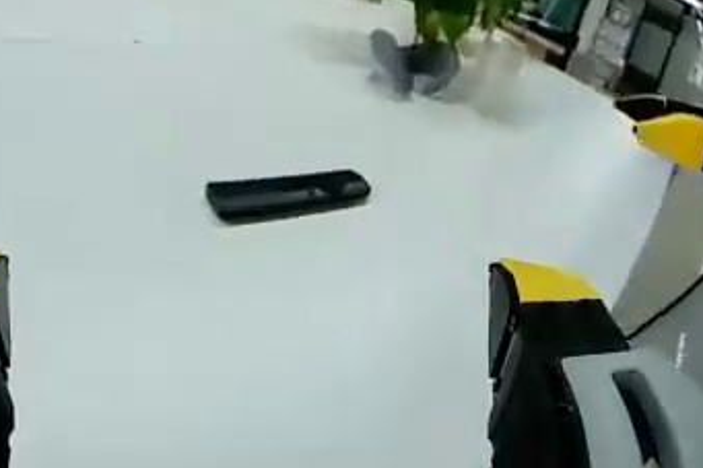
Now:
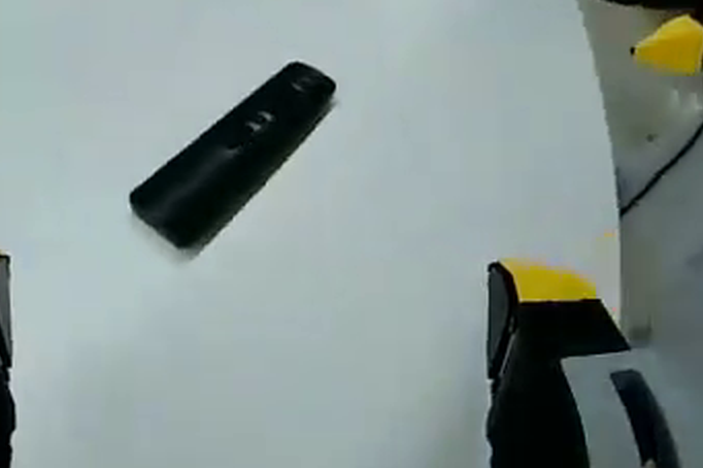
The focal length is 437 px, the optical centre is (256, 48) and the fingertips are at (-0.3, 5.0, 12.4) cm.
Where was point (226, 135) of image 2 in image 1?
[281, 183]
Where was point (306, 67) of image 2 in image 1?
[357, 176]
